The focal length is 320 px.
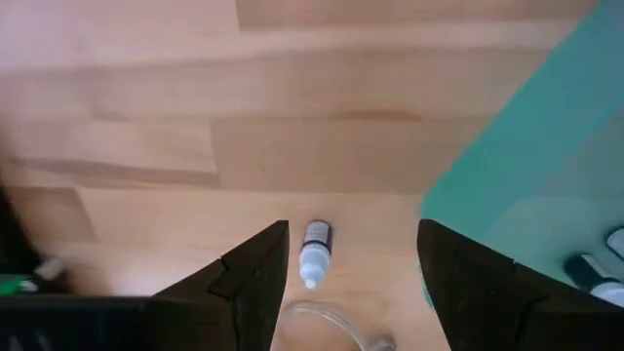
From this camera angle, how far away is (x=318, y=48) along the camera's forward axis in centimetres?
16.3

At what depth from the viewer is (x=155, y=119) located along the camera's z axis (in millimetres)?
188

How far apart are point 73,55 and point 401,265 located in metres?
0.24

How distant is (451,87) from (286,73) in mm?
88

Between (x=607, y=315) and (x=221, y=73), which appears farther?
(x=221, y=73)

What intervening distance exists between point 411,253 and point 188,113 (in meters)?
0.15

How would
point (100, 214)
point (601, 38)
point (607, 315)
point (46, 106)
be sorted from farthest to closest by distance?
point (100, 214)
point (46, 106)
point (601, 38)
point (607, 315)

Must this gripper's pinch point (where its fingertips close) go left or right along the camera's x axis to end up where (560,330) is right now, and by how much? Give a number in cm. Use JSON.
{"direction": "right", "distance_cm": 2.5}

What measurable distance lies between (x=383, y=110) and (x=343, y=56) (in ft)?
0.12

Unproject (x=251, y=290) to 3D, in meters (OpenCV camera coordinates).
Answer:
(-0.013, 0.023, 0.065)

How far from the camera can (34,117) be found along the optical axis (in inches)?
7.65

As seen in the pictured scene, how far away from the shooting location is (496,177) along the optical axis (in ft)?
0.60

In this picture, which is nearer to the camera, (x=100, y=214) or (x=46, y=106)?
(x=46, y=106)

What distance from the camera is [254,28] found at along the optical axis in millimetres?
162

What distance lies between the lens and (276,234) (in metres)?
0.09

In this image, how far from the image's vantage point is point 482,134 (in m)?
0.17

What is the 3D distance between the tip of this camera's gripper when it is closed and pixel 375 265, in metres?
0.12

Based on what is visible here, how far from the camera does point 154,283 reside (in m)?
0.25

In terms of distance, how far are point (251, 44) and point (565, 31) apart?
0.15m

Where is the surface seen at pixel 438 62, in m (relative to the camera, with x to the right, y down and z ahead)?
(0.063, -0.060, 0.161)

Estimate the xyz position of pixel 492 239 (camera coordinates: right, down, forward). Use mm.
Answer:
(115, 39, 202)

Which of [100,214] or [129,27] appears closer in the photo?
[129,27]

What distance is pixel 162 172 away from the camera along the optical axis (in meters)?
0.20

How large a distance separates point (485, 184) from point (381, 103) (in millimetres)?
80

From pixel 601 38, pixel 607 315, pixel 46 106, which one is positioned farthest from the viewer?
pixel 46 106

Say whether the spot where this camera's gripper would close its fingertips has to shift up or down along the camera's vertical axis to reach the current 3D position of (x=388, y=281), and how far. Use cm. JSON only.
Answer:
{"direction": "down", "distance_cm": 5.4}

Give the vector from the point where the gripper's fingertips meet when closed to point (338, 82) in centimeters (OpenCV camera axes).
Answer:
(0.3, -7.1, 6.0)
